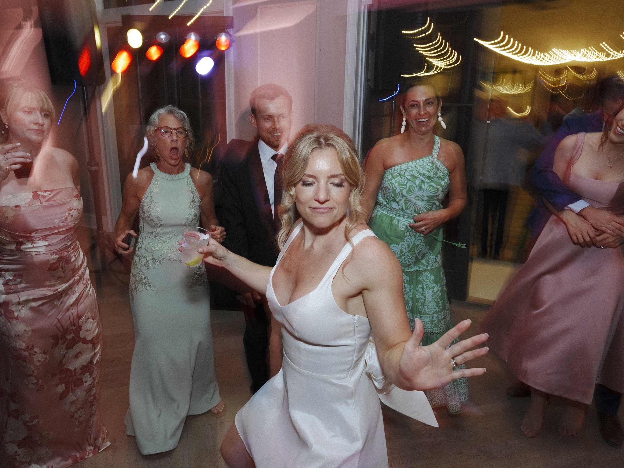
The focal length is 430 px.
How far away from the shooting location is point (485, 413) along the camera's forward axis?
1746 millimetres

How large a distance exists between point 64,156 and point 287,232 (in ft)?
2.36

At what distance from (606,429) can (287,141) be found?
163 centimetres

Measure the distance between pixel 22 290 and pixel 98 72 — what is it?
0.75 m

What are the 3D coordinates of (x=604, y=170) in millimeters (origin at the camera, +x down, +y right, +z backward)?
(-221, 1025, -1478)

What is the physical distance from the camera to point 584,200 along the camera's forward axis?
1.52 metres

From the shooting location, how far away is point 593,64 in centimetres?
204

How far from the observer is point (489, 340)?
1.89m

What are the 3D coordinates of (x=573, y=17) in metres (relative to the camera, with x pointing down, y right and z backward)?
(-1.10, 1.32, -2.14)

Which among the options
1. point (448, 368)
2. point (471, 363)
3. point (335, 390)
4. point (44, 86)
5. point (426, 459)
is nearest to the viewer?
point (448, 368)

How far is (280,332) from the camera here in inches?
47.5

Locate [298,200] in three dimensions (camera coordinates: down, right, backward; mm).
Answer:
(-76, -30, -982)

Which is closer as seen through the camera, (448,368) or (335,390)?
(448,368)

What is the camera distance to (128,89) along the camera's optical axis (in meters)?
1.79

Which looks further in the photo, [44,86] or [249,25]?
[249,25]

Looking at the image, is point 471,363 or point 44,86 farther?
point 471,363

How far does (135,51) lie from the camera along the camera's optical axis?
1671 millimetres

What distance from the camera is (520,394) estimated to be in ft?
6.07

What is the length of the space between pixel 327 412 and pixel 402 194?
941 mm

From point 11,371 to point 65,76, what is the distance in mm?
930

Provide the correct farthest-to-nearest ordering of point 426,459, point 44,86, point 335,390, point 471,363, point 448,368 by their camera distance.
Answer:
point 471,363, point 426,459, point 44,86, point 335,390, point 448,368

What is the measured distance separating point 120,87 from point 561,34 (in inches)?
85.7

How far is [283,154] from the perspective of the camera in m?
1.55
